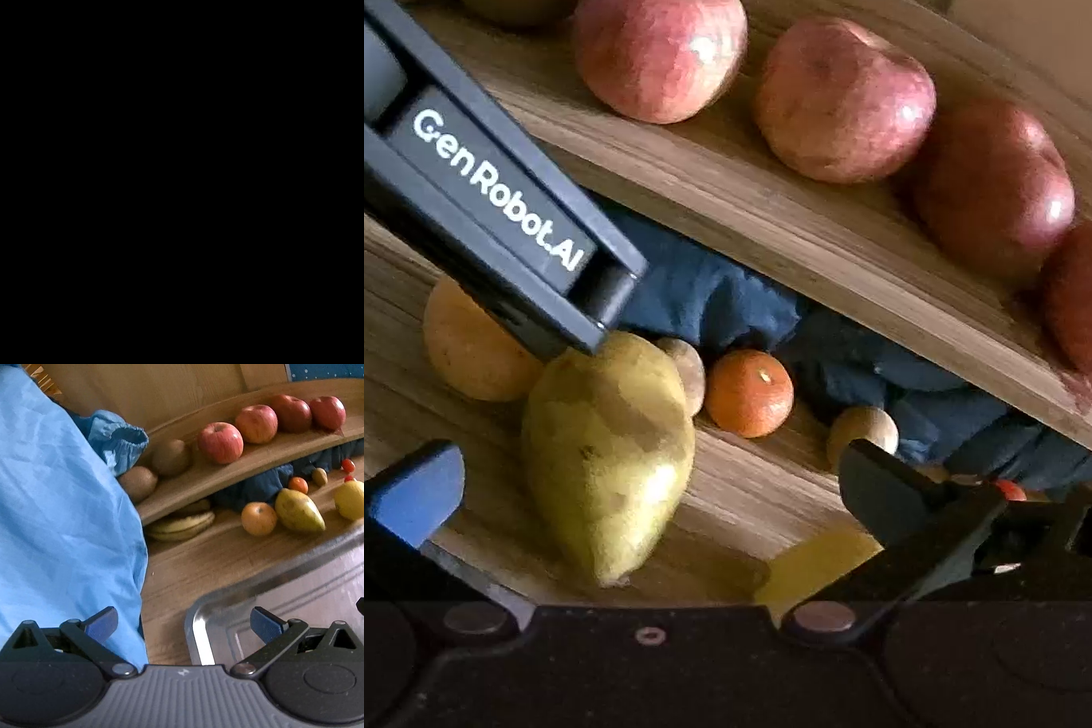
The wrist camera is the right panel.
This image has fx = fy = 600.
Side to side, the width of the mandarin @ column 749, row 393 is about 32 millimeters.
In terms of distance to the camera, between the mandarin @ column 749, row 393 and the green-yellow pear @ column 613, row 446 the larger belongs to the mandarin.
